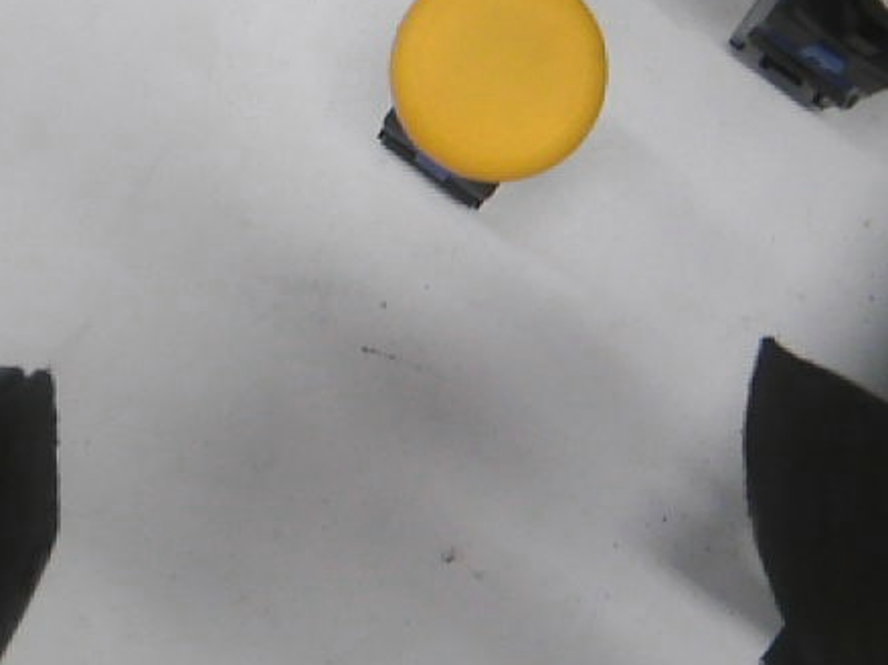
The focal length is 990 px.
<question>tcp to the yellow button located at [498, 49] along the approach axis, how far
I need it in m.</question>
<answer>0.075</answer>
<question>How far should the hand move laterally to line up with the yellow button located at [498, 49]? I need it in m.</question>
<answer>0.018 right</answer>
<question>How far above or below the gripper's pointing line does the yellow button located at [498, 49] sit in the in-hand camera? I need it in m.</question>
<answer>0.036 up</answer>
